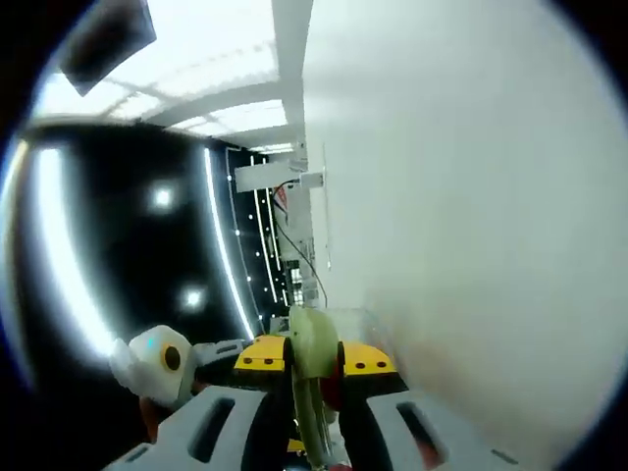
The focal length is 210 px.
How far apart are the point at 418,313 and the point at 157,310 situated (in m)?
3.320

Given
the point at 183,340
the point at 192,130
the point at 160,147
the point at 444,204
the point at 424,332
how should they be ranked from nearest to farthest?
the point at 444,204 < the point at 424,332 < the point at 183,340 < the point at 160,147 < the point at 192,130

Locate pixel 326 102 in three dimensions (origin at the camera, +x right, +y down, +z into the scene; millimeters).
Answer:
(2, -236, 294)

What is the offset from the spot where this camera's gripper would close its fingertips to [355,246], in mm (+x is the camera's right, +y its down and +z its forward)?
(24, -50, 113)

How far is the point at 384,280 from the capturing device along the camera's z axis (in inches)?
6.23

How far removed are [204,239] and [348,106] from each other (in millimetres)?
4137

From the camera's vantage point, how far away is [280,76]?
4.973 ft

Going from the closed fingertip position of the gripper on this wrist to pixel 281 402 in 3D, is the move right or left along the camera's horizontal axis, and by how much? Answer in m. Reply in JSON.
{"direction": "left", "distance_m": 0.027}

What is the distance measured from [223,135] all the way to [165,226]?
2.423 m

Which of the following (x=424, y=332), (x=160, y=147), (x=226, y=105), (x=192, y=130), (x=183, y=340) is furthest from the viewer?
(x=192, y=130)

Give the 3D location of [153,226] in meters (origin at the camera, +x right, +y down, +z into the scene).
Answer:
(-2.542, -0.235, 2.283)

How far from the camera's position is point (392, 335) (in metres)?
0.147

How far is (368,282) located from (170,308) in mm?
3406

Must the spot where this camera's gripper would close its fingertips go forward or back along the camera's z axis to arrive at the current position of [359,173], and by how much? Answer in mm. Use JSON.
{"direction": "forward", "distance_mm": 61}

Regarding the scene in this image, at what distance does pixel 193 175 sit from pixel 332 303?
402.9 cm

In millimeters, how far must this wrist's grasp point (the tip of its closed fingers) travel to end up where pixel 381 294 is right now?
55

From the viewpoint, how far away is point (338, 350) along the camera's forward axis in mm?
99

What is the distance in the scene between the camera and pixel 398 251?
0.420 ft

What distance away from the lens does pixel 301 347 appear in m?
0.102

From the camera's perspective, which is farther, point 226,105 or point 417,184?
point 226,105

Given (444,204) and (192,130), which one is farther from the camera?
(192,130)

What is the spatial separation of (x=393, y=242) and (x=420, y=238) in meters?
0.035

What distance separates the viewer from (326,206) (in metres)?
0.448

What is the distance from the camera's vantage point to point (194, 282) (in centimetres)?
312.9

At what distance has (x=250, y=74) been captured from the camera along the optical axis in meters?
1.366

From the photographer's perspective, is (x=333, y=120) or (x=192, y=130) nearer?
(x=333, y=120)

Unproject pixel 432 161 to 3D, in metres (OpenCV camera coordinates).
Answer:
(0.047, -0.036, 0.078)
